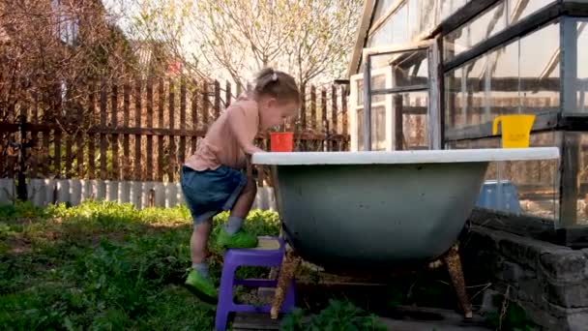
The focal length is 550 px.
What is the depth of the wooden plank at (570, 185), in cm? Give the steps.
Endpoints: (570, 131), (568, 227)
Real size ≈ 37.5 cm
Size in the image = √((570 − 568)² + (227 − 131)²) = 96 px
Distance = focal length × real size ÷ size in the image = 550 × 37.5 ÷ 96 = 214.8 cm
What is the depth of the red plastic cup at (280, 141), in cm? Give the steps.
Endpoints: (269, 141), (293, 141)
Real size ≈ 10.6 cm
Size in the image = 293 − 269 = 24 px
Distance = focal length × real size ÷ size in the image = 550 × 10.6 ÷ 24 = 242.9 cm
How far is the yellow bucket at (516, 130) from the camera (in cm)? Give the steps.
Endpoints: (492, 124), (533, 124)
Real size ≈ 13.8 cm
Size in the image = 533 − 492 = 41 px
Distance = focal length × real size ÷ size in the image = 550 × 13.8 ÷ 41 = 185.1 cm
